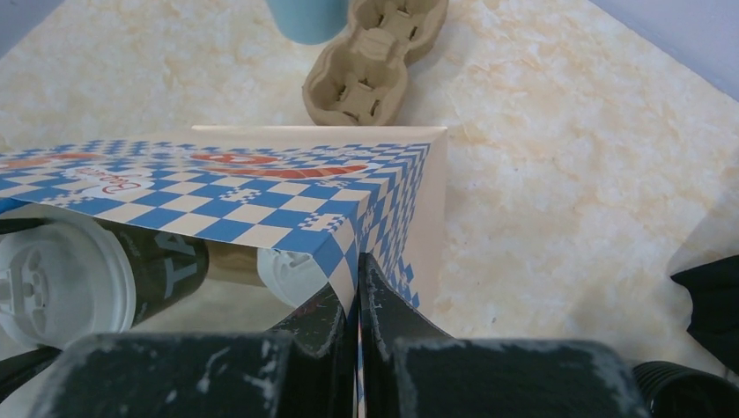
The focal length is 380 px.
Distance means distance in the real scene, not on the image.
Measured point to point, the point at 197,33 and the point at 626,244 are 61.2 cm apart.
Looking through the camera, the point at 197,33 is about 52.2 cm away.
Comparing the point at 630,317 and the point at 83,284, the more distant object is the point at 630,317.
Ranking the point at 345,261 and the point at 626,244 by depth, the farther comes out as the point at 626,244.
